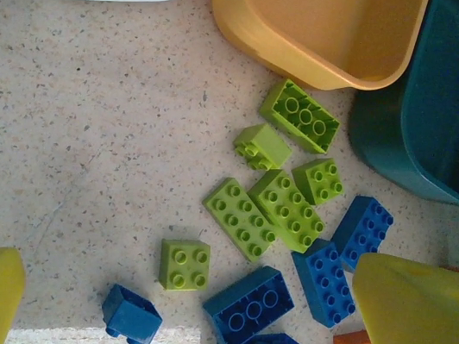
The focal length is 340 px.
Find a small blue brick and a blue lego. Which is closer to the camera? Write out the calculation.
Small blue brick: at (319, 270), depth ≈ 27.1 cm
Blue lego: at (129, 315), depth ≈ 20.9 cm
Compare the depths: 20.9 < 27.1
Answer: blue lego
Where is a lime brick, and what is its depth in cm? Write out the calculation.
Pixel: (185, 258)
Edges: (183, 290), (185, 241)
Apparent size = √((185 − 183)² + (290 − 241)²) = 49 px
Physical size ≈ 3.3 cm
Distance = focal length × physical size / apparent size = 340 × 3.3 / 49 = 22.9 cm
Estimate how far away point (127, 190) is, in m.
0.24
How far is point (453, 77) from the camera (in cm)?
36.5
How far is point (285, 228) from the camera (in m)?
0.27
